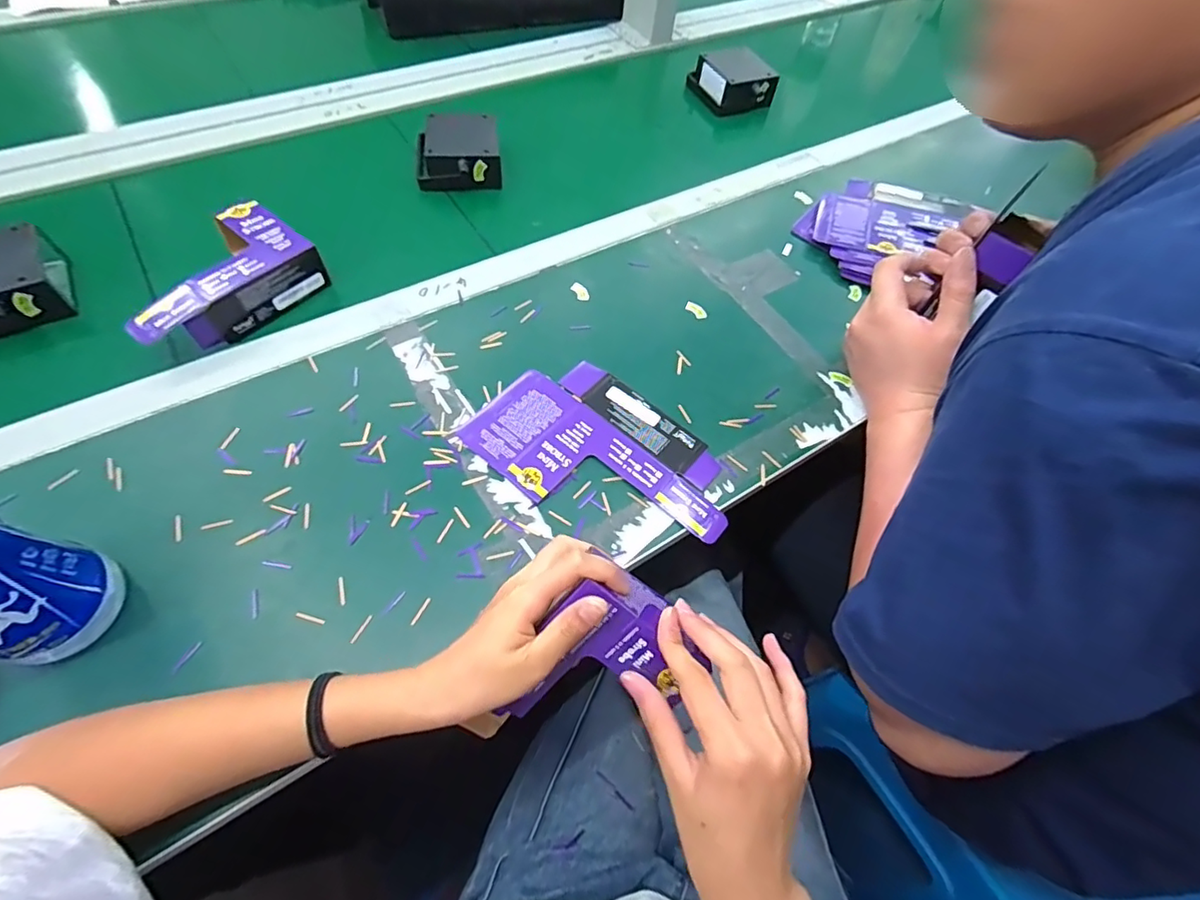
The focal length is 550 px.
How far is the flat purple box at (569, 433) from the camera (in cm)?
45.6
